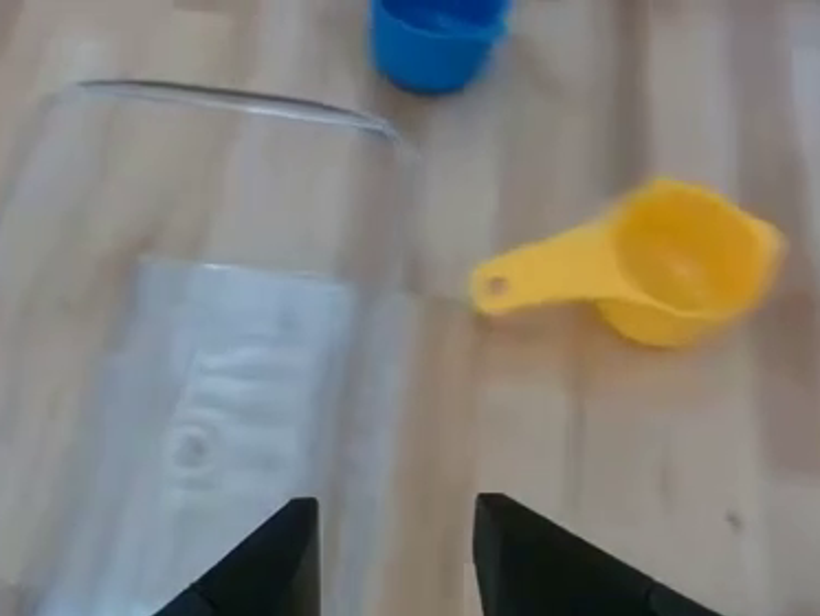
The gripper must shift which way to line up with the blue cup seen at <434, 34>, left or right?

Right.

Under 10 cm from my fingertips to the yellow cup seen at <671, 260>?

No.

Teleop check — nudging the hand 80 cm forward, would it still be short of the blue cup seen at <434, 34>?

No.

To point my fingers straight at the blue cup seen at <434, 34>, up or down in my image?

Up.

